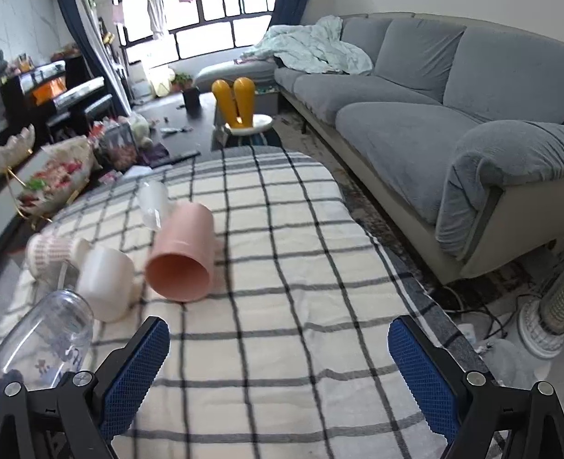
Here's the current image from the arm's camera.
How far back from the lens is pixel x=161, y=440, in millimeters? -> approx. 176 mm
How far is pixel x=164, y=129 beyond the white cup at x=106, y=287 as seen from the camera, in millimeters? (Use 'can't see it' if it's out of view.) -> approx. 810 mm
